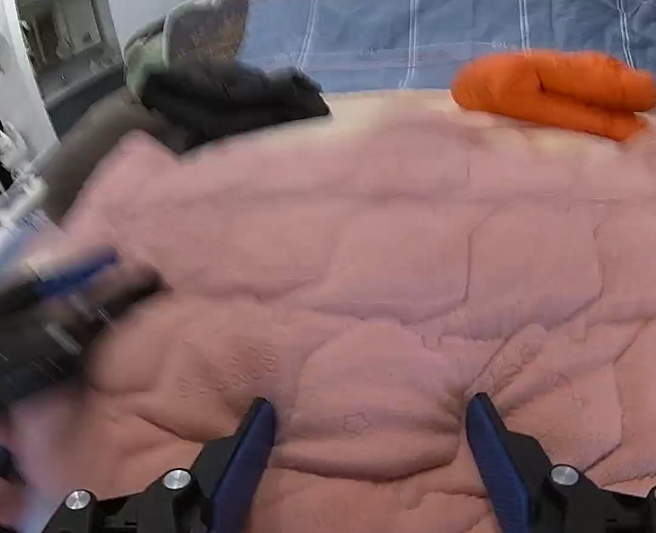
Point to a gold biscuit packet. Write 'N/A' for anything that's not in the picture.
N/A
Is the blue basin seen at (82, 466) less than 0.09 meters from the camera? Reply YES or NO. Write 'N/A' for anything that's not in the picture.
N/A
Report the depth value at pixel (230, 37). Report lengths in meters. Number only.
1.098
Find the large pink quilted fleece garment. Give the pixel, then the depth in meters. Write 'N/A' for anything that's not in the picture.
(409, 255), 0.141 meters
